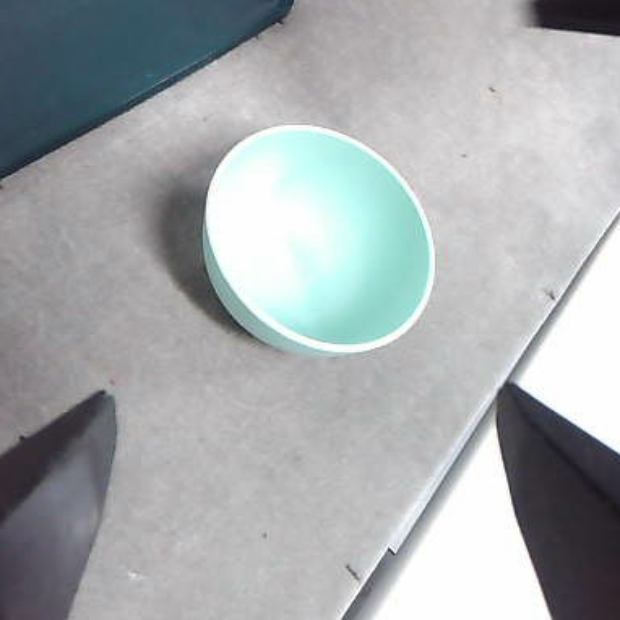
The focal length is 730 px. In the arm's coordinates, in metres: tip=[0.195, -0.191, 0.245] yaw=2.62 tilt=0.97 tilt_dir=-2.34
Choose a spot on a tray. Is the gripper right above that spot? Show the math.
Tray: pixel (13, 4)
Spot straight below the gripper: (124, 585)
Gap right in the picture ≈ -0.100 m
Gap up in the picture ≈ 0.279 m
Picture right, in the arm's axes = (cos(yaw), sin(yaw)) = (cos(2.62), sin(2.62)) = (-0.867, 0.498)
Picture up, in the arm's axes = (-sin(yaw), cos(yaw)) = (-0.498, -0.867)
Move = gap right · picture right + gap up · picture up = -0.100 · (-0.867, 0.498) + 0.279 · (-0.498, -0.867) = (-0.052, -0.292) m
New position = tip + move = (0.195, -0.191) + (-0.052, -0.292) = (0.143, -0.483) m
Distance to move = √((-0.052)² + (-0.292)²) = 0.297 m
Lined up (within 0.02 m)? 0.297 ≥ 0.02, so no
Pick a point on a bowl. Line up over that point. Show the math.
Bowl: pixel (317, 231)
Spot straight below the gripper: (124, 585)
Gap right in the picture ≈ 0.083 m
Gap up in the picture ≈ 0.187 m
Picture right, in the arm's axes = (cos(yaw), sin(yaw)) = (cos(2.62), sin(2.62)) = (-0.867, 0.498)
Picture up, in the arm's axes = (-sin(yaw), cos(yaw)) = (-0.498, -0.867)
Move = gap right · picture right + gap up · picture up = 0.083 · (-0.867, 0.498) + 0.187 · (-0.498, -0.867) = (-0.165, -0.121) m
New position = tip + move = (0.195, -0.191) + (-0.165, -0.121) = (0.030, -0.312) m
Distance to move = √((-0.165)² + (-0.121)²) = 0.205 m
Lined up before the move (within 0.02 m)? 0.205 ≥ 0.02, so no
